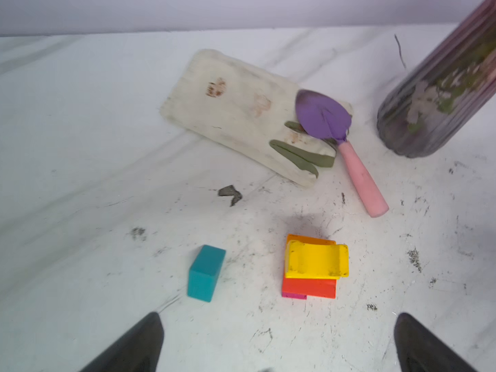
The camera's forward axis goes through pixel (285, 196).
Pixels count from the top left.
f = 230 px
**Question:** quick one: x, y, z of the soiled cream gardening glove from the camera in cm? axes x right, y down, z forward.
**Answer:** [-5.5, -11.9, 33.6]

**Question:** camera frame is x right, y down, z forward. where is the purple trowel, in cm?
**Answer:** [6.1, -10.3, 32.2]

